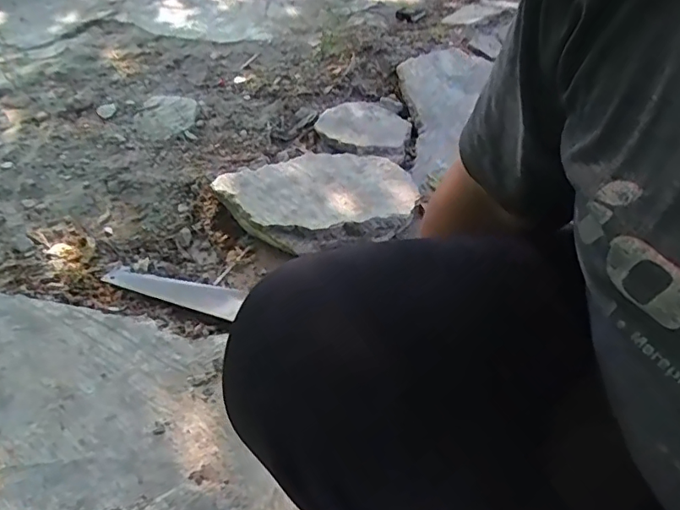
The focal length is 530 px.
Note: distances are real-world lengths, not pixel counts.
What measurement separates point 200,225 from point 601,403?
2.546 ft

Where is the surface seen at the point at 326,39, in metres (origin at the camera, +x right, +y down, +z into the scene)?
(-0.038, -0.610, 1.501)

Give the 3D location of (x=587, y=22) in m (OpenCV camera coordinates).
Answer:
(0.112, -0.106, 0.241)

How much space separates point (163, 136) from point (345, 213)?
0.520 m

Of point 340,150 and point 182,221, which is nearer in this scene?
point 182,221

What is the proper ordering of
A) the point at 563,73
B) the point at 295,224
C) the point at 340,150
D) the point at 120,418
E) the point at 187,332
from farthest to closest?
1. the point at 340,150
2. the point at 295,224
3. the point at 187,332
4. the point at 120,418
5. the point at 563,73

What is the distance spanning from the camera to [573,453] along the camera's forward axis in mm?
359

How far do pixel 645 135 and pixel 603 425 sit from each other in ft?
0.725

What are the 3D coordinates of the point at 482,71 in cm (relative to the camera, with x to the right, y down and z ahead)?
(37.1, -47.8, 138.2)

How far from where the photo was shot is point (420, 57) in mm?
1388

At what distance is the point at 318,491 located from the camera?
0.348 m

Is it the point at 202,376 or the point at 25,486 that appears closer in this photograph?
the point at 25,486

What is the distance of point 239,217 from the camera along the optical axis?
946 mm

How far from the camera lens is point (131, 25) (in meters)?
1.761

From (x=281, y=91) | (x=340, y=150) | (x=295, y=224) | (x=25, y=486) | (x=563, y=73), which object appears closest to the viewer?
(x=563, y=73)

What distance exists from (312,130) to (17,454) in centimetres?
84.6

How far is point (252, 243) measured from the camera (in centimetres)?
96.9

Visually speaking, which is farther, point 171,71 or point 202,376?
point 171,71

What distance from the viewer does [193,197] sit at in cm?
102.7

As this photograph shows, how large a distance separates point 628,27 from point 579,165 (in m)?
0.064

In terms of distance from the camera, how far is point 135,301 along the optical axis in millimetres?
854

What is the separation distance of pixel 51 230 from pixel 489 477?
2.944 ft

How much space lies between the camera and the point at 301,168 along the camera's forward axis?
1.052 m
